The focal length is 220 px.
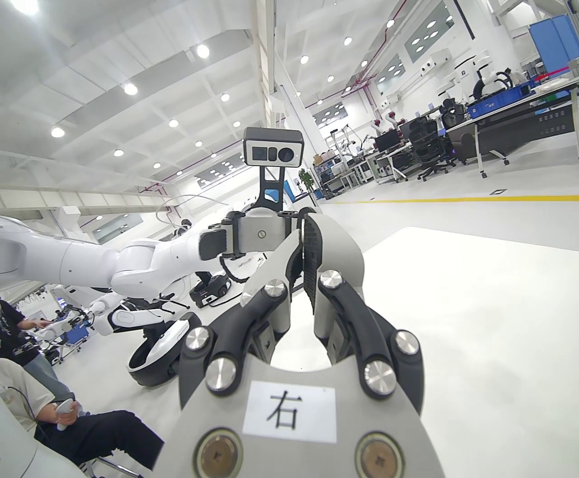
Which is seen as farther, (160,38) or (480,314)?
(160,38)

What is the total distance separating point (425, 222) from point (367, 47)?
18.686 feet

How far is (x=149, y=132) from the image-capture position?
15.117 ft

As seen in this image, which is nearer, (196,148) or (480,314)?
(480,314)

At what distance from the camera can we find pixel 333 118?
6673 millimetres

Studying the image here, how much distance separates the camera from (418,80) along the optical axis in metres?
5.092

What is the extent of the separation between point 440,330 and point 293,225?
0.276 meters

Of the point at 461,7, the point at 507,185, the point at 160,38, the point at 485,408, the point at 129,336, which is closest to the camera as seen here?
the point at 485,408

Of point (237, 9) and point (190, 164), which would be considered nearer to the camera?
point (237, 9)

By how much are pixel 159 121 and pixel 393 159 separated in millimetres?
5242

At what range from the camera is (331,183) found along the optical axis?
641.6 centimetres

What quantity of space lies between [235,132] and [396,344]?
7.191 metres

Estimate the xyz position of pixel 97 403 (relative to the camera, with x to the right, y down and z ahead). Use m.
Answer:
(-2.064, 1.834, 2.039)

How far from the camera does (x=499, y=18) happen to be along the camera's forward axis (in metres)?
3.634

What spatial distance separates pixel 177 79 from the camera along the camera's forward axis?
369.2cm

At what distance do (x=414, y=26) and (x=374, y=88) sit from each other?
1.758 m

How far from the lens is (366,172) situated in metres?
6.142

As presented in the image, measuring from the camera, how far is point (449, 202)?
2.605 metres

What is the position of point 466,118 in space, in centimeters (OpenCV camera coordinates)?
(281.5, -179.4, 334.7)

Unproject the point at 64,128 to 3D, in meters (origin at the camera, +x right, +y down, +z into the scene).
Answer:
(-3.835, -1.694, 3.264)

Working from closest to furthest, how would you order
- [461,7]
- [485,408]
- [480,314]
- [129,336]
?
[485,408] < [480,314] < [129,336] < [461,7]

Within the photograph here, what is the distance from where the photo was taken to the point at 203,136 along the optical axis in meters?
5.881

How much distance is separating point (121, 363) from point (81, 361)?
176.8 centimetres
